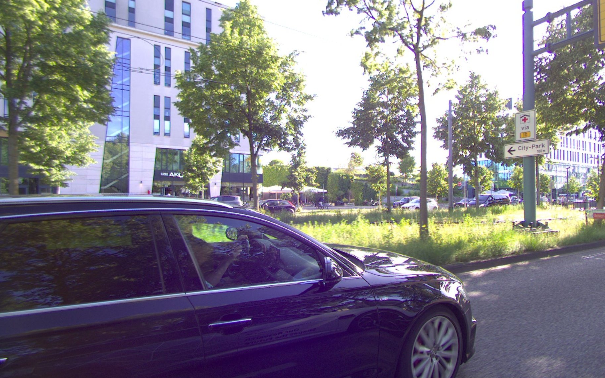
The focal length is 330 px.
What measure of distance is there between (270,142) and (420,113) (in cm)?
1216

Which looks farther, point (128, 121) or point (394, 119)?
point (128, 121)

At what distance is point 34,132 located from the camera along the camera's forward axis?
20.9 m

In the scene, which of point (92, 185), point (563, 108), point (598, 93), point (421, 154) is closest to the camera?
point (421, 154)

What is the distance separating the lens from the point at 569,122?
11318 mm

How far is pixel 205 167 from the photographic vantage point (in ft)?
89.2

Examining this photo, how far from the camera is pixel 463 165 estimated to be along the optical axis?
27382mm

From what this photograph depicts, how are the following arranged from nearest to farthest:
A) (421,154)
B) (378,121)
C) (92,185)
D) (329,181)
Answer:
(421,154) → (378,121) → (92,185) → (329,181)

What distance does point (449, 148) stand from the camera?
85.0ft

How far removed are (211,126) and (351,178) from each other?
45963 millimetres

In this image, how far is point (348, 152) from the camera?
7389cm

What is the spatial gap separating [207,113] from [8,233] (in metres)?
9.14

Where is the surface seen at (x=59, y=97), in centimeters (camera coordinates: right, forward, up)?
(-1150, 1559, 415)

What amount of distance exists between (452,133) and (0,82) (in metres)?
29.3

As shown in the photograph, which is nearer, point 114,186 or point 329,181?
point 114,186

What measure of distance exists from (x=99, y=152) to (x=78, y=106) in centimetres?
2491

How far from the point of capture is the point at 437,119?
28716 millimetres

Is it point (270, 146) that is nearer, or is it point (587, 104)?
point (587, 104)

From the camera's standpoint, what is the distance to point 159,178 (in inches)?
1528

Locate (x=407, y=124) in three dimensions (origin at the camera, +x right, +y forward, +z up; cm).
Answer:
(711, 2205, 418)

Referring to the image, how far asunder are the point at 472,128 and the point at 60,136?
31.5 metres

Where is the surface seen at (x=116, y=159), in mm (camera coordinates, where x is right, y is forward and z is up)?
(-22064, 39086, 3328)

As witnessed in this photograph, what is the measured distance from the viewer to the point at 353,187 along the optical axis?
58.6m
